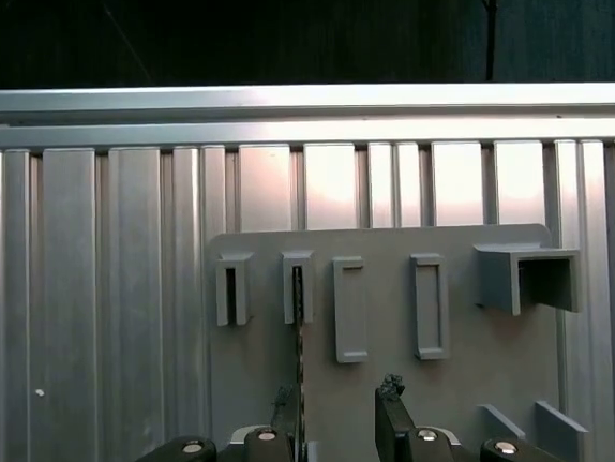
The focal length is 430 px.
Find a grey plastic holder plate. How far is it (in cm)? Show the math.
Position in the image: (393, 295)
Endpoints: (212, 356), (556, 346)
Size in the image = √((556 − 212)² + (356 − 346)²) = 344 px
Physical size ≈ 20.7 cm
Depth = focal length × physical size ÷ size in the image = 430 × 20.7 ÷ 344 = 25.9 cm
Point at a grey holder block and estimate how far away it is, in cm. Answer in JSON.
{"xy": [529, 276], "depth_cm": 25.5}
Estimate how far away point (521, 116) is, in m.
0.269
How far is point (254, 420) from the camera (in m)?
0.249
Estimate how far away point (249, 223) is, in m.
0.257
